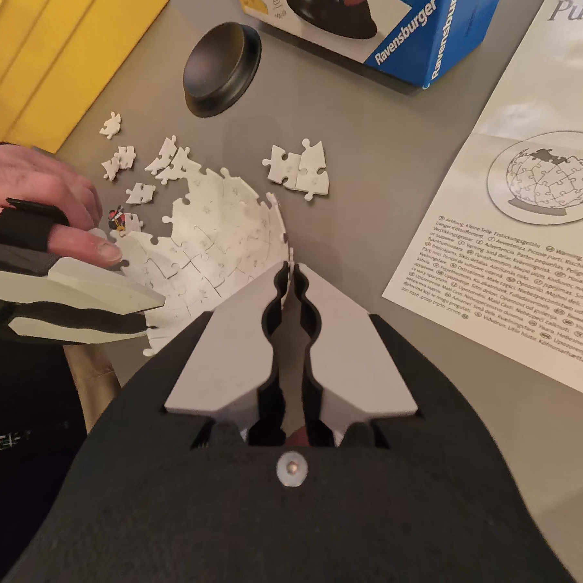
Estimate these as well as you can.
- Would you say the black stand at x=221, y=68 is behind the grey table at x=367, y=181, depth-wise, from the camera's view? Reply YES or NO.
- YES
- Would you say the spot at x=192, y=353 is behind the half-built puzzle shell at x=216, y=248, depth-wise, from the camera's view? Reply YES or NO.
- NO
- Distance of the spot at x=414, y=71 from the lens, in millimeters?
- 145 millimeters
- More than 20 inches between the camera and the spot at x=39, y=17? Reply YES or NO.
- NO
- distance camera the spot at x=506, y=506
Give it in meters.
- 0.049 meters
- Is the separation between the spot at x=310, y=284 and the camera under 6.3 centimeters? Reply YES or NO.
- NO
